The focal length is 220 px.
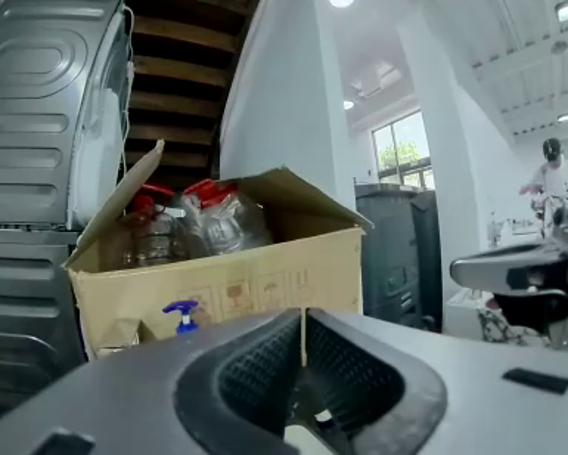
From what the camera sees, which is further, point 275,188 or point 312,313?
point 275,188

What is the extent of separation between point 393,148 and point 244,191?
12.286 ft

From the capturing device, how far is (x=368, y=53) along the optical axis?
1.915 m

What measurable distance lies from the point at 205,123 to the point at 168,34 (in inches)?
32.11

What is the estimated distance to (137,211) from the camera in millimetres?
609

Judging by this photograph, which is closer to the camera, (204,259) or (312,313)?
(312,313)

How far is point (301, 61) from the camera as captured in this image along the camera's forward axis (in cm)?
88.8

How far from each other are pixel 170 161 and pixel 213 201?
5.525 ft

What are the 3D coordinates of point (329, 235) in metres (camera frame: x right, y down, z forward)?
(0.087, 0.016, 0.419)

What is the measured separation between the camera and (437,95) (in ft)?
3.443

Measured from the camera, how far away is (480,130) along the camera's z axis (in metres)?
2.346

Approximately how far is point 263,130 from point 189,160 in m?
1.056

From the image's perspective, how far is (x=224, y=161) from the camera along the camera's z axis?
210.2 centimetres

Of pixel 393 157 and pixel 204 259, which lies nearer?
pixel 204 259

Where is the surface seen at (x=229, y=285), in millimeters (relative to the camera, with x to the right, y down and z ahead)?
(-84, 91, 341)

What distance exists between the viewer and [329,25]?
2.596 feet

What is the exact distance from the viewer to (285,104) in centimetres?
104.0

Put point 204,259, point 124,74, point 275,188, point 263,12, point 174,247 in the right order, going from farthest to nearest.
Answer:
1. point 263,12
2. point 124,74
3. point 174,247
4. point 275,188
5. point 204,259

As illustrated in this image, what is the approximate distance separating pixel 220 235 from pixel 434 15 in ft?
7.710

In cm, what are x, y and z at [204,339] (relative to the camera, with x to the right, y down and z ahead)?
(-2.9, 4.2, 7.8)

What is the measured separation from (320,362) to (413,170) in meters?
4.123

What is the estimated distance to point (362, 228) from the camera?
1.498 feet

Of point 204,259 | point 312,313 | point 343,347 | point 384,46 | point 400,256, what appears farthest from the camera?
point 384,46
